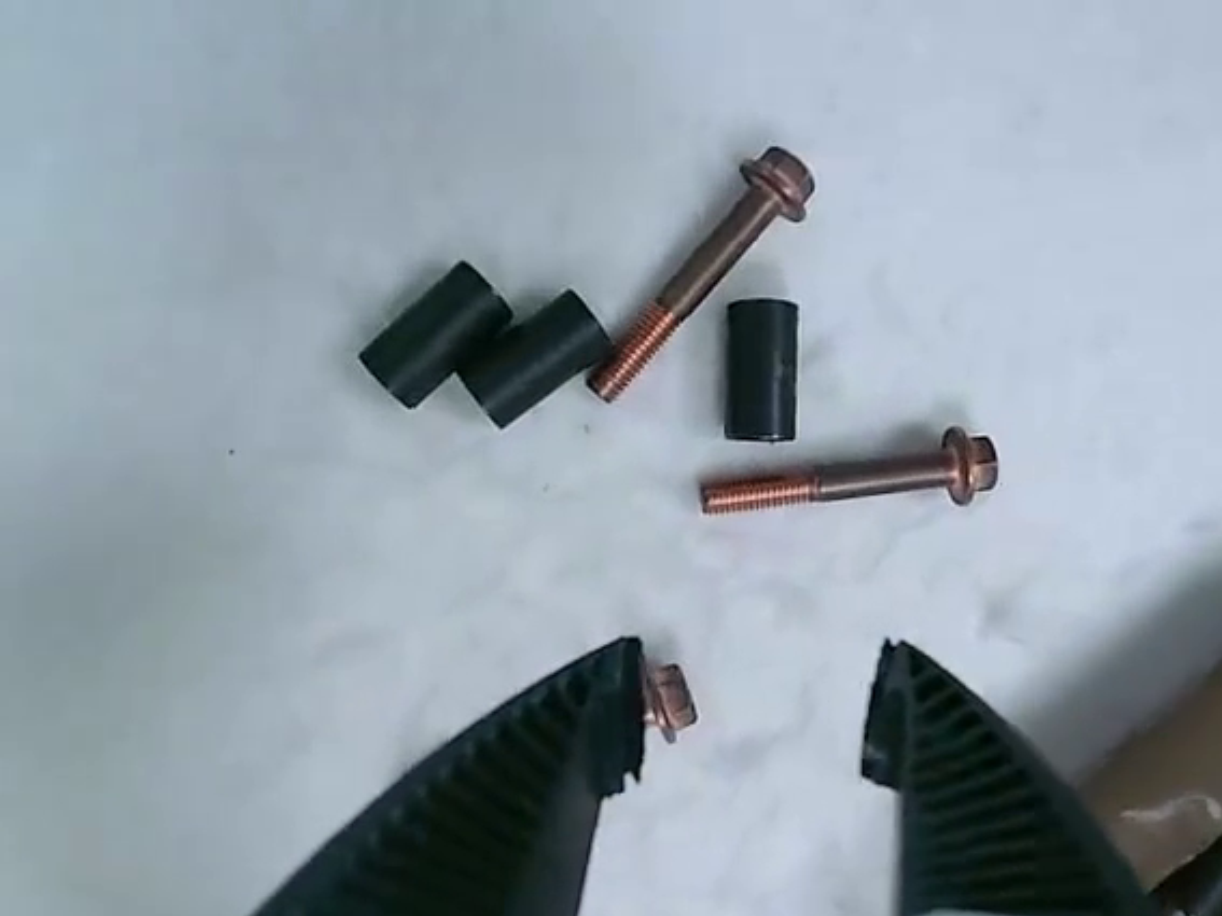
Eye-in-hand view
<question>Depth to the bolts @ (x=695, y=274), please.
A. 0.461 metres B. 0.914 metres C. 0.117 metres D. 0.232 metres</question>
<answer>D</answer>
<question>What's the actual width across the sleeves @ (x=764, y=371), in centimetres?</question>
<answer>1.7 centimetres.</answer>
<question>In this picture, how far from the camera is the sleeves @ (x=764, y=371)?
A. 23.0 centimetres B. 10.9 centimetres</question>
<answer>A</answer>
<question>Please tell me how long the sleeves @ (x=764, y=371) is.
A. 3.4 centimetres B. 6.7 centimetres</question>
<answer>A</answer>
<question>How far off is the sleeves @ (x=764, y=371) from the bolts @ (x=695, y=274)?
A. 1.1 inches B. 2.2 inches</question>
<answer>A</answer>
